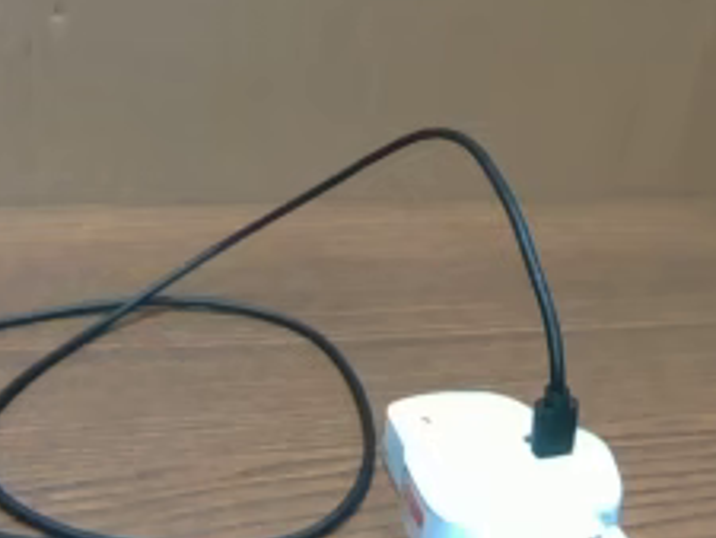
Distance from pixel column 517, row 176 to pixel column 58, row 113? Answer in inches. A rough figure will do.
11 in
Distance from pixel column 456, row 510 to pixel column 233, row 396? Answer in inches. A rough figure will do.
6 in
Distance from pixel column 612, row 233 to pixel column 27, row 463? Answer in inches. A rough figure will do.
15 in
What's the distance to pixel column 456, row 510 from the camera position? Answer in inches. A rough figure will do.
13 in
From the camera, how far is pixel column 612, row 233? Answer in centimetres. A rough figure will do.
63 cm
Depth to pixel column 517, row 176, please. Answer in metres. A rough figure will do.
0.67 m
